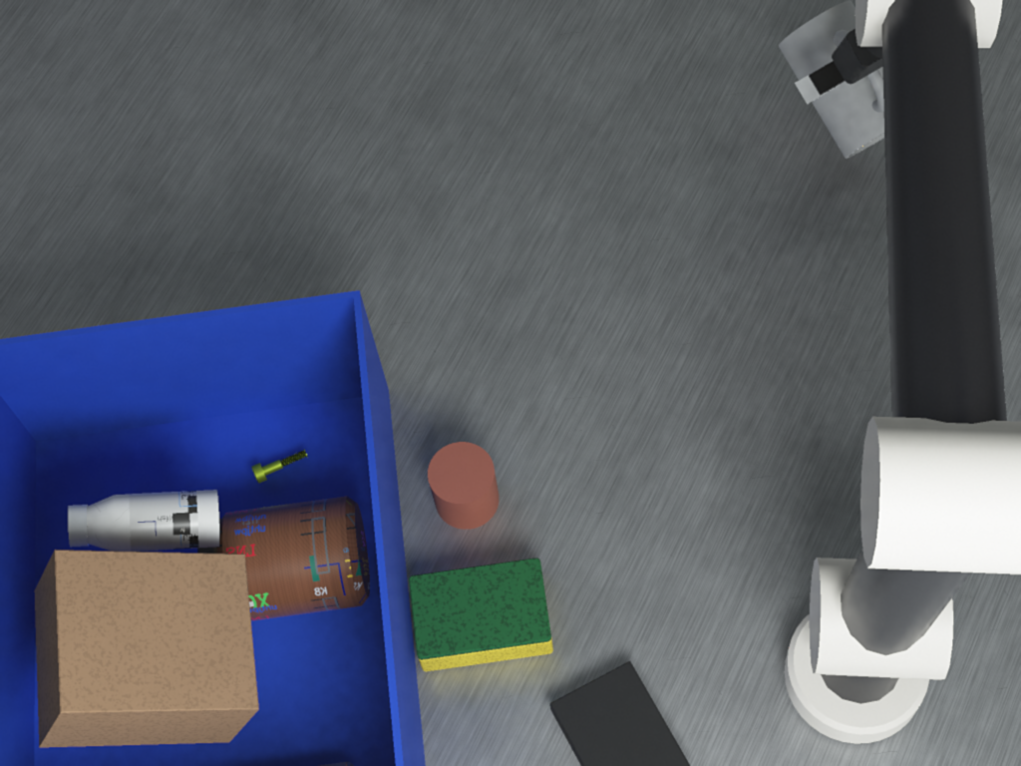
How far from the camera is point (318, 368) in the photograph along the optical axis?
4.397 ft

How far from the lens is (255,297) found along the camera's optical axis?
56.92 inches

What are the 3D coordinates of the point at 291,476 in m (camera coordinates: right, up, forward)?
(-0.178, -0.076, 1.368)

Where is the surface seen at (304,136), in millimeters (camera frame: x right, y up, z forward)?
(-185, 222, 1516)

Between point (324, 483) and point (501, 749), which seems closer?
point (501, 749)

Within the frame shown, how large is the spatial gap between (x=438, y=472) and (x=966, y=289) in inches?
19.77

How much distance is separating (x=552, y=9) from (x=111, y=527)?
65.5cm

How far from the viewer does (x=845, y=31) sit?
1.355 meters

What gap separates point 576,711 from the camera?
4.103 feet

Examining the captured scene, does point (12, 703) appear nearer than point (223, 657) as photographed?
No

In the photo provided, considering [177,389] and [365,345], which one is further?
[177,389]

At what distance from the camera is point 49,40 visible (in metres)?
1.581

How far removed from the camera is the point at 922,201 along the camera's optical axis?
0.972 metres

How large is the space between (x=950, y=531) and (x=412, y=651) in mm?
543

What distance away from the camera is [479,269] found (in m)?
1.444

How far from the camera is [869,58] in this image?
1.243 meters

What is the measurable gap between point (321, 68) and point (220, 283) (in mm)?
236
